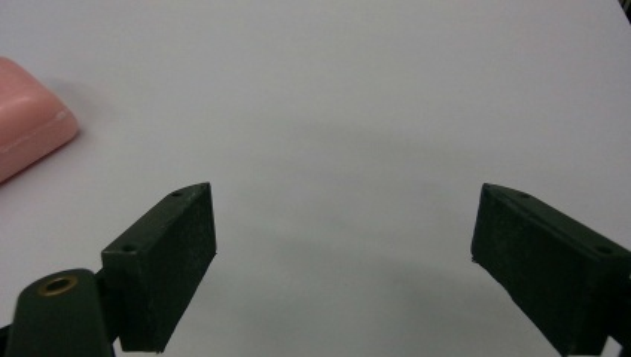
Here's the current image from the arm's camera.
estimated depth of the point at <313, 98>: 7.0 inches
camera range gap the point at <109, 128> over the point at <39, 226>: 1.3 inches
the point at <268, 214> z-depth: 5.4 inches
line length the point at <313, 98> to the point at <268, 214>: 2.9 inches
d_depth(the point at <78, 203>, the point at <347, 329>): 1.2 inches
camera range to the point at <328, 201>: 5.5 inches
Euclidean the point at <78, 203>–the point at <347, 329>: 4.9 inches
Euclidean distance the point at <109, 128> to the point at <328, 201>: 4.7 inches
